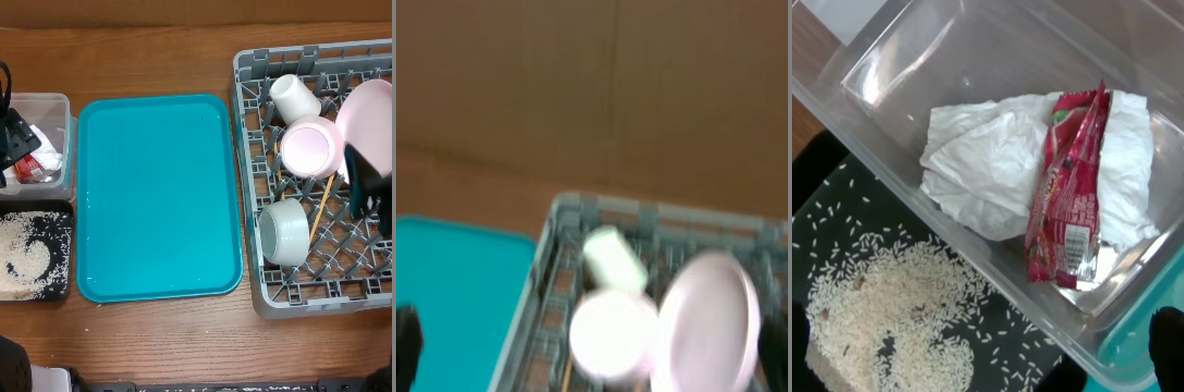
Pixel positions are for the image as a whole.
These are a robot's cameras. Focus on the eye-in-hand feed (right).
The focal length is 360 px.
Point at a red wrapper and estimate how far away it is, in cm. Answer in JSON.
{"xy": [1068, 188], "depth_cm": 23.6}
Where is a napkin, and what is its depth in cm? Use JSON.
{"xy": [969, 159], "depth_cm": 23.5}
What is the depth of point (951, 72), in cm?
30.9
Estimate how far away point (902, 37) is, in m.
0.313
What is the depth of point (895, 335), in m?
0.296
